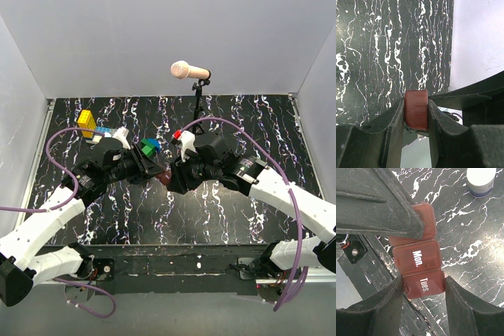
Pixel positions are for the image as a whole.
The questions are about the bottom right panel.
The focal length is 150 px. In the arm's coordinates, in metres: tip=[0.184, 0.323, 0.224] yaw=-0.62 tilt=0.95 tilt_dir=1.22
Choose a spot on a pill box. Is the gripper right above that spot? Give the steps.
Pill box: pixel (417, 260)
Where the gripper would land: (424, 279)
Error right in the image: about 0.002 m
Error up in the image: about 0.019 m
Image right, in the arm's axes = (cos(yaw), sin(yaw)) = (cos(-0.62), sin(-0.62)) = (0.814, -0.581)
Image up, in the arm's axes = (-sin(yaw), cos(yaw)) = (0.581, 0.814)
Move = error right * image right + error up * image up = 0.002 * (0.814, -0.581) + 0.019 * (0.581, 0.814) = (0.013, 0.014) m
New position = tip + move = (0.184, 0.323) + (0.013, 0.014) = (0.197, 0.337) m
Length of the move = sqrt(0.013^2 + 0.014^2) = 0.019 m
Lined up (within 0.02 m)? 0.019 < 0.02, so yes
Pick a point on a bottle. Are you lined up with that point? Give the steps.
Bottle: pixel (481, 181)
Where the gripper would land: (424, 279)
Error right in the image: about 0.057 m
Error up in the image: about 0.166 m
Image right, in the arm's axes = (cos(yaw), sin(yaw)) = (cos(-0.62), sin(-0.62)) = (0.814, -0.581)
Image up, in the arm's axes = (-sin(yaw), cos(yaw)) = (0.581, 0.814)
Move = error right * image right + error up * image up = 0.057 * (0.814, -0.581) + 0.166 * (0.581, 0.814) = (0.143, 0.102) m
New position = tip + move = (0.184, 0.323) + (0.143, 0.102) = (0.327, 0.425) m
Length of the move = sqrt(0.143^2 + 0.102^2) = 0.176 m
Lined up (within 0.02 m)? 0.176 >= 0.02, so no
